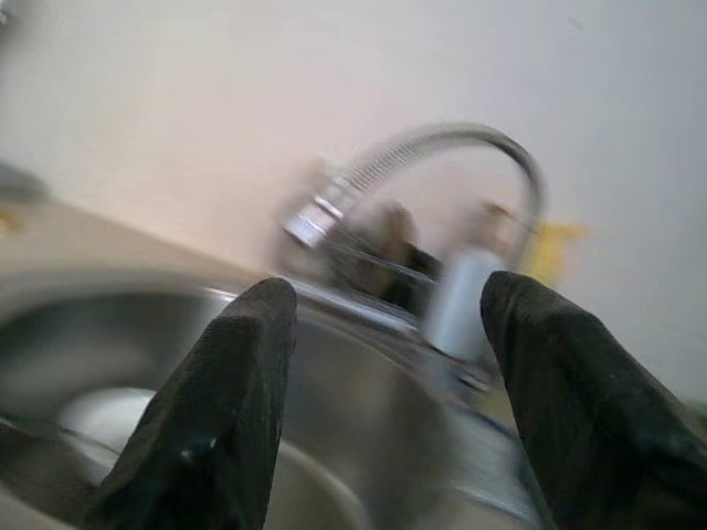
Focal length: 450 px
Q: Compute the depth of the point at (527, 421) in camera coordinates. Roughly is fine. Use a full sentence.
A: The distance from the camera to the point at (527, 421) is 77 millimeters.
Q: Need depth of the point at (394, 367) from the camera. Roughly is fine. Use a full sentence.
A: The camera is separated from the point at (394, 367) by 469 millimeters.
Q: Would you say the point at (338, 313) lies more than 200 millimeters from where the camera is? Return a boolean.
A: true
